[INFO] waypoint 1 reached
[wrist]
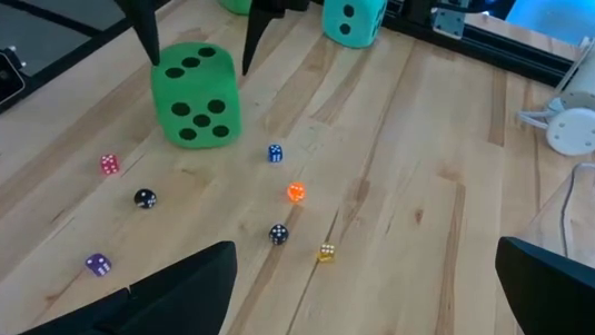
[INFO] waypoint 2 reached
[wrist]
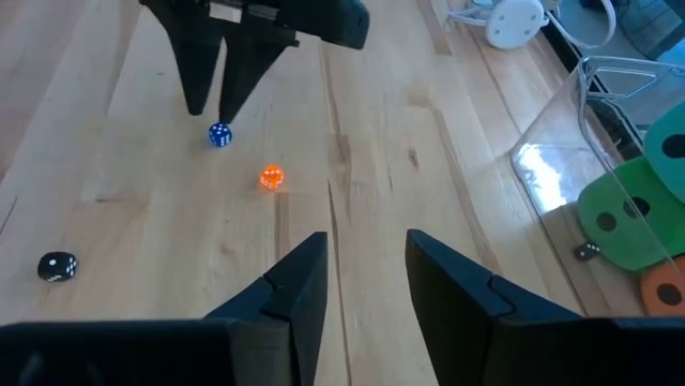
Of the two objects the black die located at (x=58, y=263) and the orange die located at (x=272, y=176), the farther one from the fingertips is the black die.
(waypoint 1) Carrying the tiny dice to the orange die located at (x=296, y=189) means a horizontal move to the right in the frame.
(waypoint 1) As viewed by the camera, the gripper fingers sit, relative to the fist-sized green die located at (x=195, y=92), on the right.
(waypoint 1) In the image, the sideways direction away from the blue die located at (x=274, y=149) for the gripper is right.
